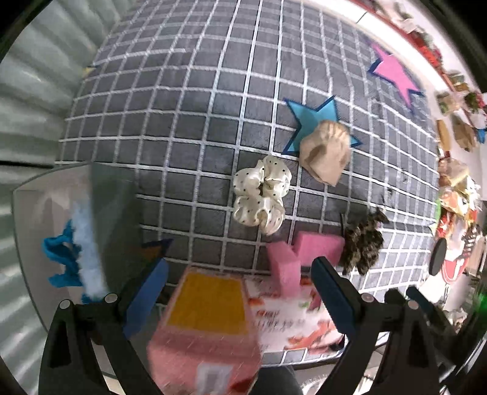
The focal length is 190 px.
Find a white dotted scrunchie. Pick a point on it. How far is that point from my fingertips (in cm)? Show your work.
Where the fingertips would meet: pixel (238, 255), depth ≈ 13.1 cm
White dotted scrunchie: pixel (261, 187), depth ≈ 22.6 cm
Forward = object depth - fingertip depth = 22.6 - 13.1 = 9.5 cm
Right of the fingertips ≈ 2.7 cm
Down from the fingertips ≈ -5.9 cm
Distance = √(forward² + right² + down²) = √(9.5² + 2.7² + (-5.9)²) = 11.5 cm
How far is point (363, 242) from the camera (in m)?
0.239
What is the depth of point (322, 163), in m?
0.224
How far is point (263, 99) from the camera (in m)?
0.246
